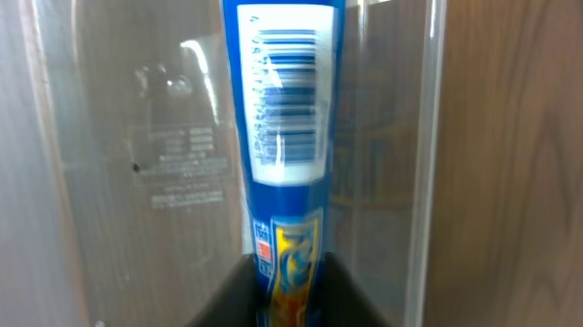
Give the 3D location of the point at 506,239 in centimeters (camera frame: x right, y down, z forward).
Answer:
(16.5, 5.8, 25.4)

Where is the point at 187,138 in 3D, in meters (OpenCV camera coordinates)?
(-0.052, -0.012, 0.164)

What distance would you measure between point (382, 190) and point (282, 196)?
0.150 meters

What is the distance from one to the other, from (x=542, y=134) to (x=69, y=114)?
0.300 metres

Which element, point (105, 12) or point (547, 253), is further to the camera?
point (547, 253)

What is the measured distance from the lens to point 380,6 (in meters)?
0.180

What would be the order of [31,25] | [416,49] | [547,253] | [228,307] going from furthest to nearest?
1. [547,253]
2. [416,49]
3. [31,25]
4. [228,307]

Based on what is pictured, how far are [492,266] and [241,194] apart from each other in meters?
0.208

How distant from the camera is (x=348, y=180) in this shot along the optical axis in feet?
0.648

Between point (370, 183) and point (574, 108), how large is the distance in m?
0.176

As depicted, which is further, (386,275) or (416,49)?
(386,275)

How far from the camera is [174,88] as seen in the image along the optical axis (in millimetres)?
157

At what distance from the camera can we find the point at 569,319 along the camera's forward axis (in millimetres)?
303

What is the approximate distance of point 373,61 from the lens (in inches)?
7.32

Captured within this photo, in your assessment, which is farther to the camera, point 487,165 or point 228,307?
point 487,165

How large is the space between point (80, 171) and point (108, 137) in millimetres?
20

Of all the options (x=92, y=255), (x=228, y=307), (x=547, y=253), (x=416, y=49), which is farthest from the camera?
(x=547, y=253)

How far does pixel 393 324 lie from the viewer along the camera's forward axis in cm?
23.6

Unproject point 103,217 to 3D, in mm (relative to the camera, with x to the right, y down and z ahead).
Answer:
(-92, 27, 160)

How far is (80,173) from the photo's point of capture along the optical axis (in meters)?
0.153

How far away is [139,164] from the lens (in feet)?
0.525

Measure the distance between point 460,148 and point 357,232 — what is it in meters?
0.089

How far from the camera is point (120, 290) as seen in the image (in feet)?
0.560
